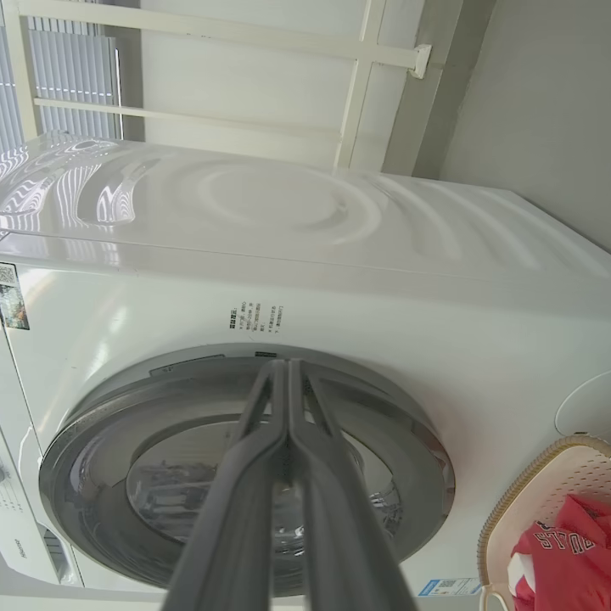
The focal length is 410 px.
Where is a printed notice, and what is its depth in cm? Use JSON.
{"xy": [254, 315], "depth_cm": 38.0}
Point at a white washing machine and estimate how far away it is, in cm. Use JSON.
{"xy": [103, 272], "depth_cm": 36.0}
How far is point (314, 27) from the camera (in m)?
1.107
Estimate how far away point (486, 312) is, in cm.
39.0
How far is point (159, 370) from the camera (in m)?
0.392
